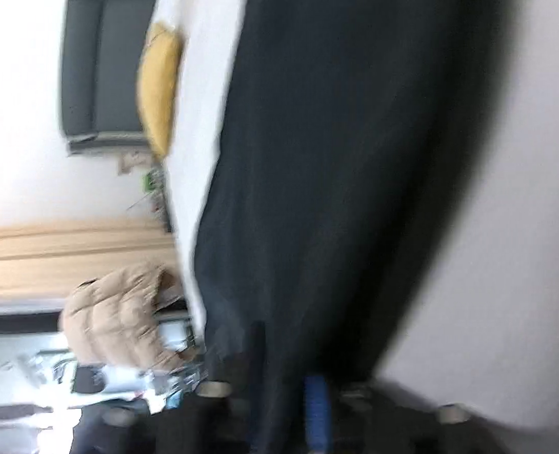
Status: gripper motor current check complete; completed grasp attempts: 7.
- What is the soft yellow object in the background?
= A cushion
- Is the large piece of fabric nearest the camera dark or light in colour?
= The large piece of fabric nearest the camera is dark.
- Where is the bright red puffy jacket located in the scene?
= The puffy jacket in the scene is beige rather than bright red, and it is in the background on the left side of the image.
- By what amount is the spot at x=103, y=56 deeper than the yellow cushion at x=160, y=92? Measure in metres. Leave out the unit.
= 0.59
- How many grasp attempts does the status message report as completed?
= The status message reports 7 completed grasp attempts.
